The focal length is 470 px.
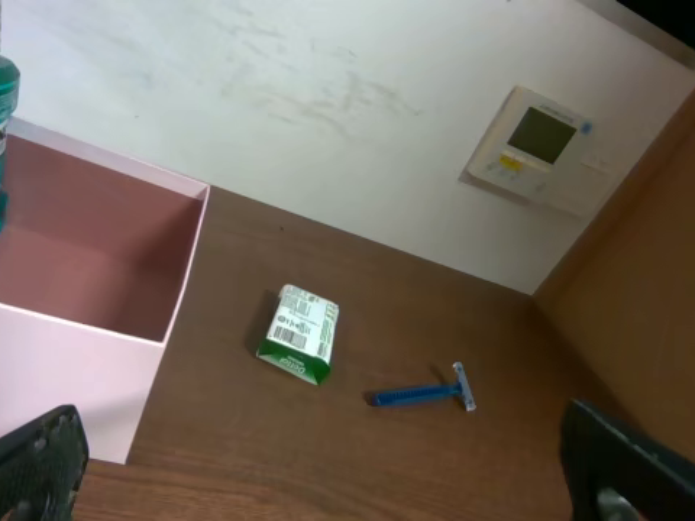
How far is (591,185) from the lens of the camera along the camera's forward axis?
0.695 metres

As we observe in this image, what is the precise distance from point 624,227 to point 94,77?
0.719 metres

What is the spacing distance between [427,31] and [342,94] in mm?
120

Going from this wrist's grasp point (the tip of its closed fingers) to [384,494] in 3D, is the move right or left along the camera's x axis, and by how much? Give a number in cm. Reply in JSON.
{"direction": "right", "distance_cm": 3.2}

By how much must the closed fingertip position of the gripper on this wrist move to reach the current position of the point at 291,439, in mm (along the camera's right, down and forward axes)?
(-30, 87, 222)

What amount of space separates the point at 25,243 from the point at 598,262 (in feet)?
2.350

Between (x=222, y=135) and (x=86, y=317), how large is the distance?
0.318 metres

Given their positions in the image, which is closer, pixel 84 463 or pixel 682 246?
pixel 84 463

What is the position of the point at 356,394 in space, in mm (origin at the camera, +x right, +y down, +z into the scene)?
(7, 110, 386)

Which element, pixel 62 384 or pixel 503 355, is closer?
pixel 62 384

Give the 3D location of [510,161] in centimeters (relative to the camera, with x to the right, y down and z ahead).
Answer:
(21.7, -13.4, 65.0)

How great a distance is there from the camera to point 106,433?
0.782 ft

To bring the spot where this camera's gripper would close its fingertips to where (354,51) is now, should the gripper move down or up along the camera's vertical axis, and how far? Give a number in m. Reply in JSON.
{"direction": "up", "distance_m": 0.278}

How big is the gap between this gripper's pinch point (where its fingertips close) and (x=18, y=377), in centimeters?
18.7

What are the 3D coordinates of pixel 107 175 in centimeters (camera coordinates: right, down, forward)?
(-18.4, -6.5, 34.7)

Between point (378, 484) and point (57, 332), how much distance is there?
22.7 centimetres

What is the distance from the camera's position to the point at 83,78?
1.659ft

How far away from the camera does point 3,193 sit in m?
0.329

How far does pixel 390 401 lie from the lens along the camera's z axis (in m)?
0.387

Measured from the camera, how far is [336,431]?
1.121 ft

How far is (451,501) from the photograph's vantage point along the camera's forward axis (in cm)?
33.8

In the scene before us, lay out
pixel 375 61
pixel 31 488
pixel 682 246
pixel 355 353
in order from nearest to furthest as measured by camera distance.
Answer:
1. pixel 31 488
2. pixel 355 353
3. pixel 375 61
4. pixel 682 246

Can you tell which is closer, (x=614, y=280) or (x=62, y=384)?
(x=62, y=384)

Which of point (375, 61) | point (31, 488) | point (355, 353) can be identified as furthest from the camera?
point (375, 61)

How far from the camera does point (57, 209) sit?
0.354 m

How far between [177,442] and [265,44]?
0.434 meters

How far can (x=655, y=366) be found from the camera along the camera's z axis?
589 millimetres
